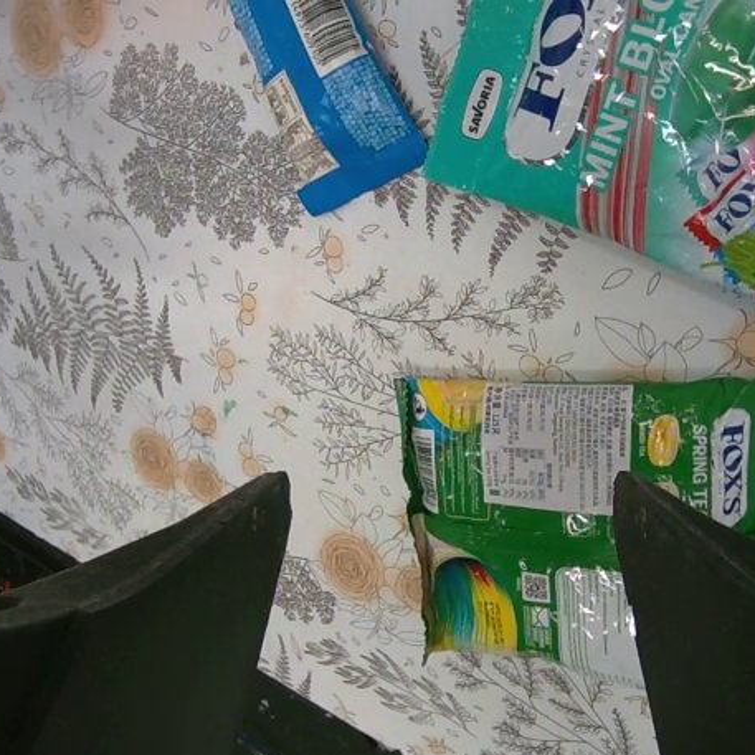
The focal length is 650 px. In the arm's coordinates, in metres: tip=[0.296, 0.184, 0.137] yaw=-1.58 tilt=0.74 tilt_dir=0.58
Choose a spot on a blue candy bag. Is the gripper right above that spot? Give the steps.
Blue candy bag: at (352, 139)
Where the gripper would land: (586, 382)
Gap right in the image ≈ -0.099 m
Gap up in the image ≈ 0.091 m
Image right, in the arm's axes = (cos(yaw), sin(yaw)) = (cos(-1.58), sin(-1.58)) = (-0.009, -1.000)
Image up, in the arm's axes = (-sin(yaw), cos(yaw)) = (1.000, -0.009)
Move = gap right · image right + gap up · image up = -0.099 · (-0.009, -1.000) + 0.091 · (1.000, -0.009) = (0.092, 0.098) m
Goal = tip + move = (0.296, 0.184) + (0.092, 0.098) = (0.388, 0.282) m
Distance to move = √(0.092² + 0.098²) = 0.134 m
Lined up (within 0.02 m)? 0.134 ≥ 0.02, so no
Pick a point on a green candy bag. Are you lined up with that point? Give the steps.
Green candy bag: at (511, 463)
Where the gripper would land: (586, 382)
Gap right in the image ≈ -0.026 m
Gap up in the image ≈ -0.033 m
Image right, in the arm's axes = (cos(yaw), sin(yaw)) = (cos(-1.58), sin(-1.58)) = (-0.009, -1.000)
Image up, in the arm's axes = (-sin(yaw), cos(yaw)) = (1.000, -0.009)
Move = gap right · image right + gap up · image up = -0.026 · (-0.009, -1.000) + (-0.033) · (1.000, -0.009) = (-0.033, 0.026) m
Goal = tip + move = (0.296, 0.184) + (-0.033, 0.026) = (0.263, 0.210) m
Distance to move = √((-0.033)² + 0.026²) = 0.042 m
Lined up (within 0.02 m)? 0.042 ≥ 0.02, so no
